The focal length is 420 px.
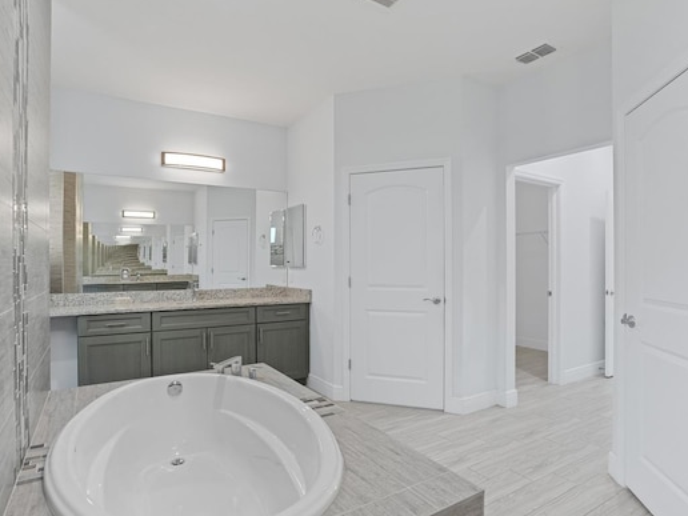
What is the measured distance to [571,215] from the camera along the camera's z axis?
4.30 m

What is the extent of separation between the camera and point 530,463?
2.45 metres

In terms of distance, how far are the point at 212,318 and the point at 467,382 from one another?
2101 millimetres

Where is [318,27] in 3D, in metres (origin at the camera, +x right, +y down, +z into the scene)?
(-0.16, -1.40, 2.56)

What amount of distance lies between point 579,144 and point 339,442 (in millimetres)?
2658

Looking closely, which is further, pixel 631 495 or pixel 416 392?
pixel 416 392

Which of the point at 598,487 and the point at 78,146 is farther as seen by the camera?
the point at 78,146

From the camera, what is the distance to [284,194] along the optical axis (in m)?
4.26

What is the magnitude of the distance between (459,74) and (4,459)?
3436 millimetres

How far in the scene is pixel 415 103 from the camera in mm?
3420

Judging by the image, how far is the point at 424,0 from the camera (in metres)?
2.35

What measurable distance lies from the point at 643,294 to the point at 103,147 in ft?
12.4

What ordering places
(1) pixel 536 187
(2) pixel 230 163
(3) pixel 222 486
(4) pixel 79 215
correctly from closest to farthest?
1. (3) pixel 222 486
2. (4) pixel 79 215
3. (2) pixel 230 163
4. (1) pixel 536 187

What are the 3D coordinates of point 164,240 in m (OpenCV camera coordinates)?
(-1.64, -0.16, 3.72)

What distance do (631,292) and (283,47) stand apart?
2481 mm

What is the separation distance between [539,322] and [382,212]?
340 centimetres

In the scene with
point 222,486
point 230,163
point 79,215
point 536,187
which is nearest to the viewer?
point 222,486

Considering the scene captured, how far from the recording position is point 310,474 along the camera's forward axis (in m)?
1.52

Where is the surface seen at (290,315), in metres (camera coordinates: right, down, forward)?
(-0.49, 0.52, 3.72)

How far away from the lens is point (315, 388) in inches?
146

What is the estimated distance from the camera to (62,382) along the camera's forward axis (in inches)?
115

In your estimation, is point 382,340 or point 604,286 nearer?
point 382,340

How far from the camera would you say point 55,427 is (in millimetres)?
1535
